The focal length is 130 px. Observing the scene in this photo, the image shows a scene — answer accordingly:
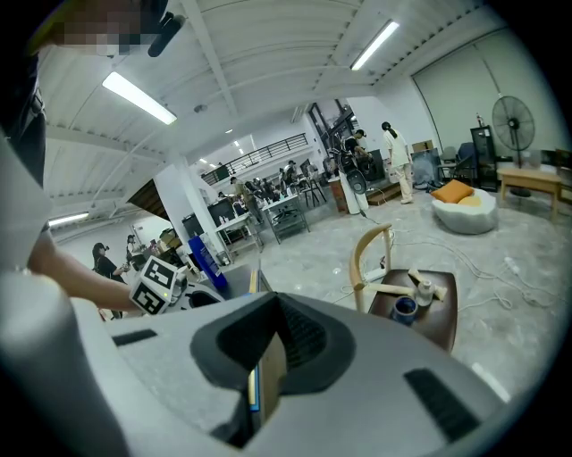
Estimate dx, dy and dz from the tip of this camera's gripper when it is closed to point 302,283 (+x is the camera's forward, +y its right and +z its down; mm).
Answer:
(1386, 278, 590)

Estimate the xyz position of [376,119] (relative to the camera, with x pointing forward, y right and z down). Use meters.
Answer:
(2.865, 2.924, -3.277)

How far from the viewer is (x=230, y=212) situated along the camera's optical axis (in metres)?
3.00

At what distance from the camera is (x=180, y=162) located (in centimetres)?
236.9

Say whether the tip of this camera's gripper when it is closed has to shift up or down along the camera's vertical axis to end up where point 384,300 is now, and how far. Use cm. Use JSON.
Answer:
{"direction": "down", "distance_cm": 26.6}

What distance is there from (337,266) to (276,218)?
185.8 cm

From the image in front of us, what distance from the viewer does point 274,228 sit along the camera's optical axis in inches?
111.18

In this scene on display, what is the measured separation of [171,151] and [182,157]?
0.33 m

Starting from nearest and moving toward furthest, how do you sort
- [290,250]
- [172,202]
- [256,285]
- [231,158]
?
[256,285]
[290,250]
[172,202]
[231,158]

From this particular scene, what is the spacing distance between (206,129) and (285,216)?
2612mm

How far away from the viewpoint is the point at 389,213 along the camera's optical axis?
1882mm

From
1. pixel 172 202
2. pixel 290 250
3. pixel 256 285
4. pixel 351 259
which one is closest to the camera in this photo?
pixel 256 285

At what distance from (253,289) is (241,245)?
103.67 inches

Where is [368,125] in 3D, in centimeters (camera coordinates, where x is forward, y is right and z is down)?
(325.4, 287.9, -331.5)

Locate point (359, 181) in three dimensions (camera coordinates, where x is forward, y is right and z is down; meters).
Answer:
(2.254, 1.517, -0.879)

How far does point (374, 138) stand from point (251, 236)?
15.814 feet

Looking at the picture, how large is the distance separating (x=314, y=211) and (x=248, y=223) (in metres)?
1.49

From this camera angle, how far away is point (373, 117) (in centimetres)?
293.3

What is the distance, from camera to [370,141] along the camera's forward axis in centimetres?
354.5

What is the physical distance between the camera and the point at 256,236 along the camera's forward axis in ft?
9.49

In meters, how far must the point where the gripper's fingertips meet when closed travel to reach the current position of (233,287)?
0.37

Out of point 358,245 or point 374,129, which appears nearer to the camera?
point 358,245

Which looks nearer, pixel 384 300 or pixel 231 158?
pixel 384 300

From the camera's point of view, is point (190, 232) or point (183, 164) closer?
point (183, 164)

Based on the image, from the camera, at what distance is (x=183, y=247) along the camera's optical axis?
2.41 meters

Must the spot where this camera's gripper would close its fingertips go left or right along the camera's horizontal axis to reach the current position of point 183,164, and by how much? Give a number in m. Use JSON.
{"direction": "left", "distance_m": 2.041}

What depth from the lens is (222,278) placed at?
1.456 ft
